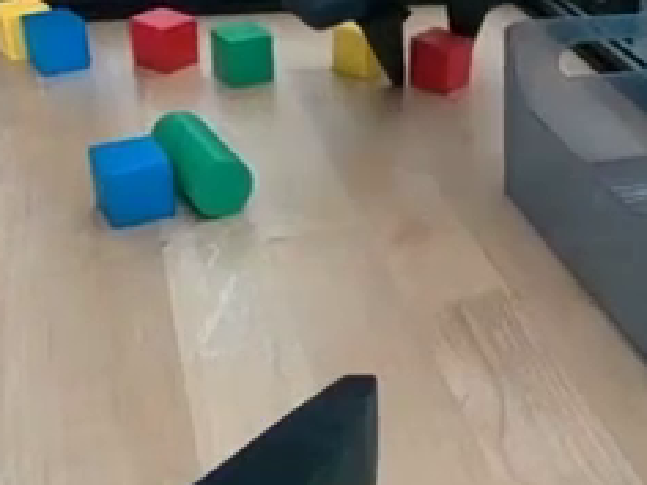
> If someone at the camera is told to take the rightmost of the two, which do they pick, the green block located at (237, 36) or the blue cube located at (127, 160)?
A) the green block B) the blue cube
A
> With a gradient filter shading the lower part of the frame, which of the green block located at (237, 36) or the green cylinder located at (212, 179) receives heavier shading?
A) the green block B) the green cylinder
B
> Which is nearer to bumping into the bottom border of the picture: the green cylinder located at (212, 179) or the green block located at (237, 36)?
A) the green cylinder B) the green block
A
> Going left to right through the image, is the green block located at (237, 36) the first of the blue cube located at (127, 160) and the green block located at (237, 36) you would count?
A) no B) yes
A
